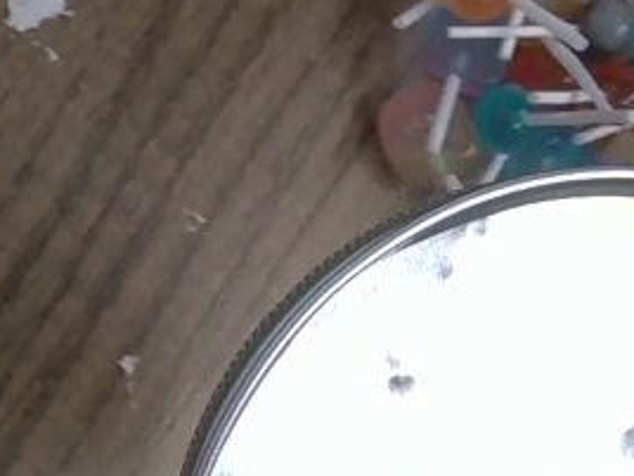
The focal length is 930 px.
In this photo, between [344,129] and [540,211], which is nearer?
[540,211]

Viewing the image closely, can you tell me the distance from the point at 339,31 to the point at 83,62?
0.062 meters

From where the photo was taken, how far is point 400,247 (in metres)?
0.101

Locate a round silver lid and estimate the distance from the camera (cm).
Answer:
(542,458), 10.9 cm

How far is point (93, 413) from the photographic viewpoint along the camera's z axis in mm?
191

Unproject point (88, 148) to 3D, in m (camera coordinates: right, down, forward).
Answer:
(-0.049, -0.019, 0.194)

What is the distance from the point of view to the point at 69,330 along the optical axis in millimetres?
190

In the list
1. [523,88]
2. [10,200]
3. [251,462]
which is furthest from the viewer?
[523,88]

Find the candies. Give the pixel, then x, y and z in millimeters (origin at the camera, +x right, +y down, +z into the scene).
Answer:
[519, 53], at (43, -40, 211)

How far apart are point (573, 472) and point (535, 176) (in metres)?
0.035

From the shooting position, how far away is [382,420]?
10.4 cm

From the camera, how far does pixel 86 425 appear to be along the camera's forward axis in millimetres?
190

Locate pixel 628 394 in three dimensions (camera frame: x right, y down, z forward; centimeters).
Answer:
(3.4, 1.7, 11.0)

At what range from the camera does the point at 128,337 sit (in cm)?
19.5

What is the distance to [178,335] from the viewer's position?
0.200 metres

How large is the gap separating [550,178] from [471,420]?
0.028 metres

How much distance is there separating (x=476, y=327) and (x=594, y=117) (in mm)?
125

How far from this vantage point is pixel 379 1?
227 millimetres

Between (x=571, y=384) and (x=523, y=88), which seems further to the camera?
(x=523, y=88)
